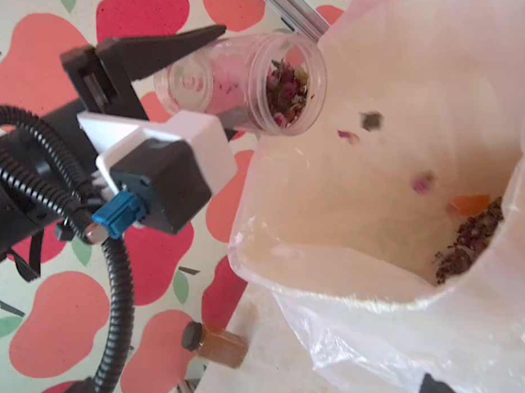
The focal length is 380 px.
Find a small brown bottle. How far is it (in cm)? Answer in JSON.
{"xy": [208, 340], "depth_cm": 62.7}
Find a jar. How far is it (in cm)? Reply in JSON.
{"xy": [253, 79], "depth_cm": 18.2}
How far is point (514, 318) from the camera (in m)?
0.149
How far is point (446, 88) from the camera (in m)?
0.293
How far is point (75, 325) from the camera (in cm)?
68.3
